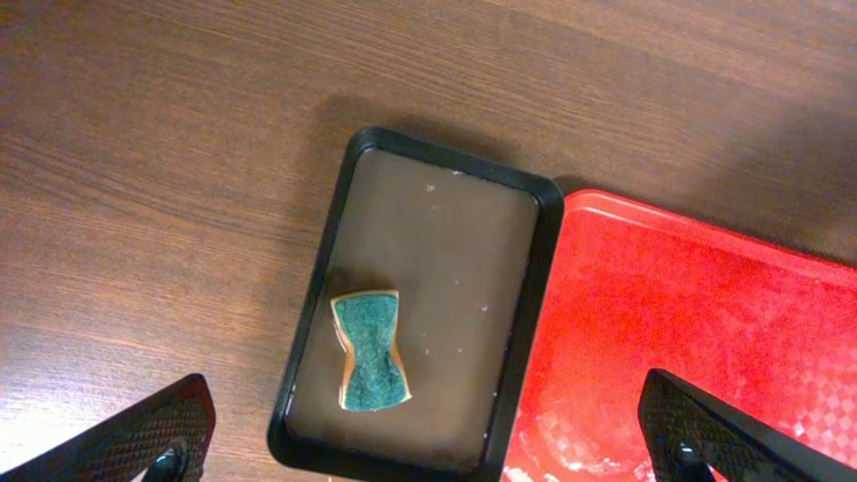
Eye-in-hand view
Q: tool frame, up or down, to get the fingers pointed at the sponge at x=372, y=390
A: Down
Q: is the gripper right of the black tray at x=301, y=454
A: Yes
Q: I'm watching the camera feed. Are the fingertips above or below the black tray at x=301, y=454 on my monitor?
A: Above
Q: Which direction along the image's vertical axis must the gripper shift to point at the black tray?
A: Down
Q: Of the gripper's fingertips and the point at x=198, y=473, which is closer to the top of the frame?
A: The gripper's fingertips
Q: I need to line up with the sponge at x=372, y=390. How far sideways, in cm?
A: Left by 4.4 cm
